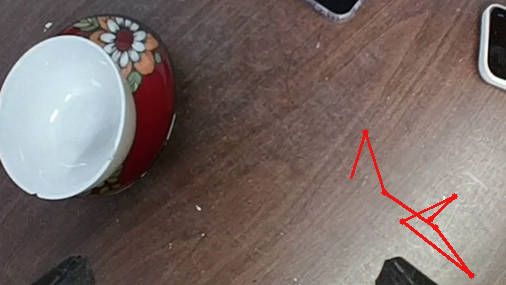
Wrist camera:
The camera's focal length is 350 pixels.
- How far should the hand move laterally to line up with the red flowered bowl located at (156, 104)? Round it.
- left by 0.06 m
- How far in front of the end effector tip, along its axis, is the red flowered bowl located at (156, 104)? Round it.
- 0.18 m
